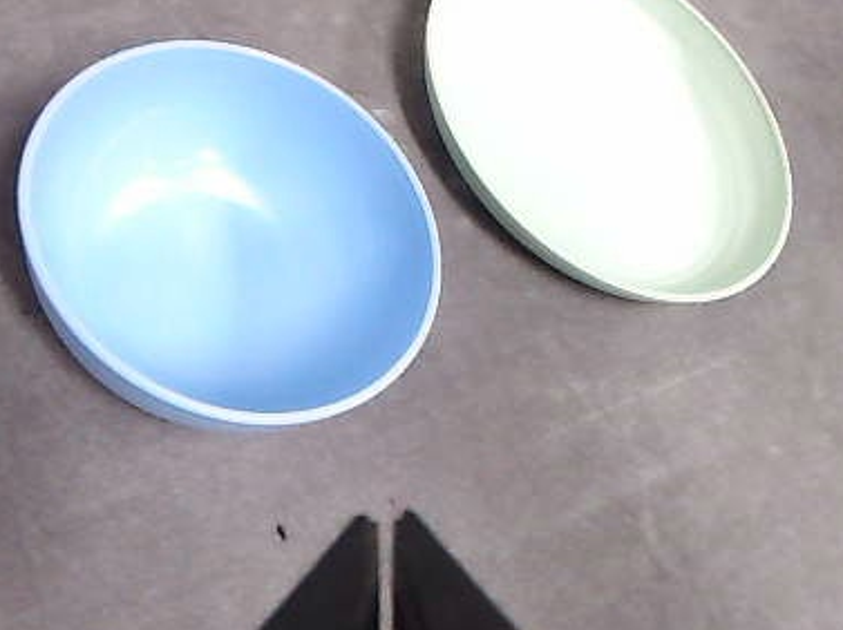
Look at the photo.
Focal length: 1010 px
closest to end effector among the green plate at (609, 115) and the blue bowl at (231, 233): the blue bowl
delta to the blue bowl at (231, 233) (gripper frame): 58 mm left; 35 mm down; 248 mm forward
